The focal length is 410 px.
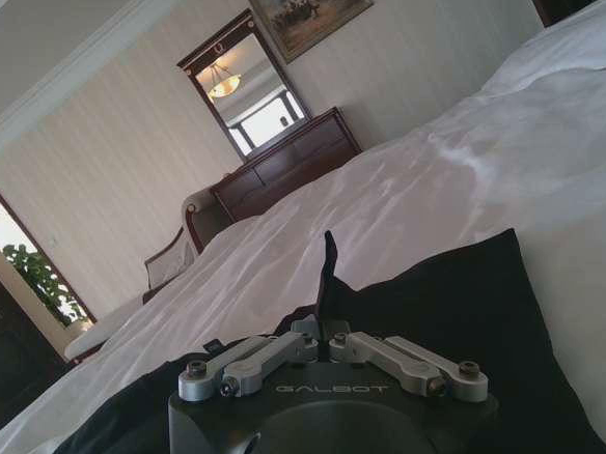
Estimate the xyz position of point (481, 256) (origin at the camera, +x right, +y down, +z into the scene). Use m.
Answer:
(0.131, 0.022, 0.298)

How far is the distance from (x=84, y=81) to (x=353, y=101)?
2.300m

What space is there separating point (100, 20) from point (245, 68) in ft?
3.880

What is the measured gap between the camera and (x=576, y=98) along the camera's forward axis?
519 mm

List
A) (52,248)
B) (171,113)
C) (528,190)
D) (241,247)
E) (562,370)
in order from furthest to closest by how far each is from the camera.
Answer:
(52,248)
(171,113)
(241,247)
(528,190)
(562,370)

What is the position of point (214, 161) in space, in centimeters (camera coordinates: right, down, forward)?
(-76.2, -56.7, 349.8)

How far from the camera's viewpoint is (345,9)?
10.010 ft

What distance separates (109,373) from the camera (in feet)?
2.095

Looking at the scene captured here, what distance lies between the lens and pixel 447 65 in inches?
120.42

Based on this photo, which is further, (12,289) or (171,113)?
(12,289)

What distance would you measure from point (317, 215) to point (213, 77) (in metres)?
2.794

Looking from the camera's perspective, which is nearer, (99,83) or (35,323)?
(99,83)

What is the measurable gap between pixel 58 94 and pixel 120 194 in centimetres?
99.0

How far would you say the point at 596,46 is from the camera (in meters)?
0.607

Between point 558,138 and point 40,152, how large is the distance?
4.274 meters

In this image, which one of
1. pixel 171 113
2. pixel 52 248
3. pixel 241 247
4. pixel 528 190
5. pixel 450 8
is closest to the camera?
pixel 528 190

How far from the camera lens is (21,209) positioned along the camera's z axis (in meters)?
3.887

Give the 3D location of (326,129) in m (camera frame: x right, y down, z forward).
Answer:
(0.164, -0.687, 2.862)

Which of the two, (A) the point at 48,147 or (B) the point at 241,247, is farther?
(A) the point at 48,147

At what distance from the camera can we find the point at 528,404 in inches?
6.89

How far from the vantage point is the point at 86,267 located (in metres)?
3.951

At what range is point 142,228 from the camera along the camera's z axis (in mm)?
3761

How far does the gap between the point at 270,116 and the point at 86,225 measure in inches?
81.35
